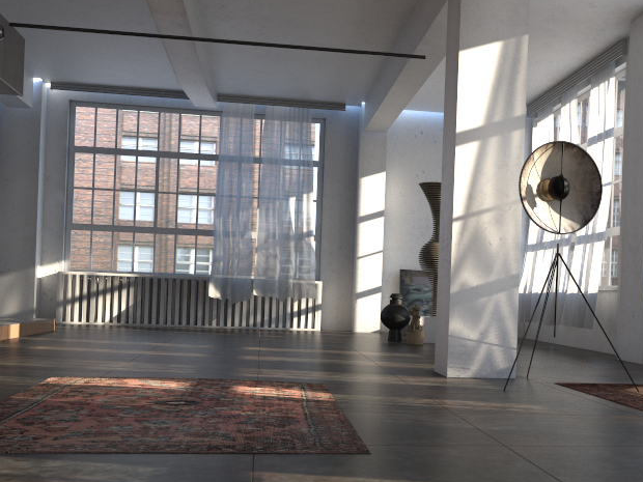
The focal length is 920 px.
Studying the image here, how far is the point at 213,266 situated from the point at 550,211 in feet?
30.3

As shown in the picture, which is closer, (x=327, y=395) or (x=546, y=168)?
(x=327, y=395)

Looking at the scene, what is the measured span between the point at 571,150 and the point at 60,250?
11013 mm

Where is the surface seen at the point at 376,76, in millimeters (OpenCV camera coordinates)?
(848, -2490, 14076)

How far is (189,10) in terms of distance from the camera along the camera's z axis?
10.1 metres

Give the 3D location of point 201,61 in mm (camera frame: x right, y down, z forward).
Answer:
(-1505, -2280, 12181)

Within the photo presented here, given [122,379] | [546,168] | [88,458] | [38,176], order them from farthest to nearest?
[38,176]
[546,168]
[122,379]
[88,458]

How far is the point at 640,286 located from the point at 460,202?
3.43 m

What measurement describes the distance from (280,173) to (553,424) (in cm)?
1182

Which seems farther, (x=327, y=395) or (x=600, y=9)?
(x=600, y=9)

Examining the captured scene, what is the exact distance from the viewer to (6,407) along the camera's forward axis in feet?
16.1

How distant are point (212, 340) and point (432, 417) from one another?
7283 mm

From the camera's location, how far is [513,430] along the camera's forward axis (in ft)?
14.7

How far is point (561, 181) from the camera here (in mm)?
6997

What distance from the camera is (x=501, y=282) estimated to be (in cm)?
751

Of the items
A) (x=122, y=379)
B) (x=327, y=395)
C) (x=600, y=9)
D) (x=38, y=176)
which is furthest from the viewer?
(x=38, y=176)

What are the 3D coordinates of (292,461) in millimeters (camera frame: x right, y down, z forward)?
(-110, 852, 3540)

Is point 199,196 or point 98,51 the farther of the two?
point 199,196

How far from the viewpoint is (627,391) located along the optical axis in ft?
21.5

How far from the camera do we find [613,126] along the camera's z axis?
11651 millimetres

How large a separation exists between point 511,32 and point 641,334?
3.97 meters

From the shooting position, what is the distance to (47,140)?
16.2 metres

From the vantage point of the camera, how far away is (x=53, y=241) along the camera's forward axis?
16.1m
